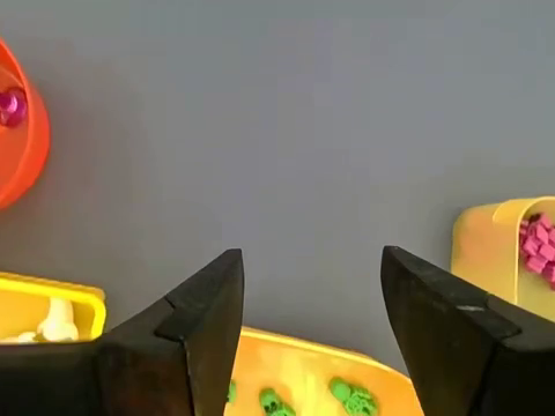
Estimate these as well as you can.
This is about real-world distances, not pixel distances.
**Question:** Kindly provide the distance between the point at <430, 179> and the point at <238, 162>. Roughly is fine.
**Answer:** Approximately 134 millimeters

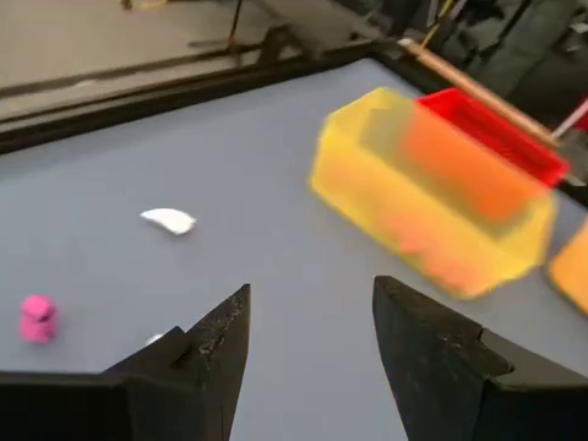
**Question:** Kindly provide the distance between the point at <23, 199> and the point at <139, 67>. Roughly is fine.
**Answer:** Approximately 1813 millimeters

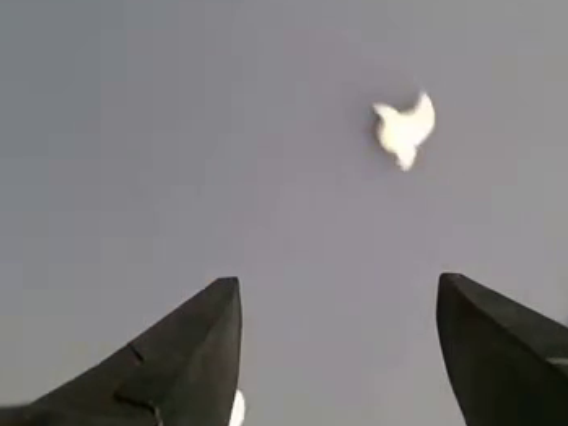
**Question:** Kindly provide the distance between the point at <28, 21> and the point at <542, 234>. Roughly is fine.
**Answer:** Approximately 251 millimeters

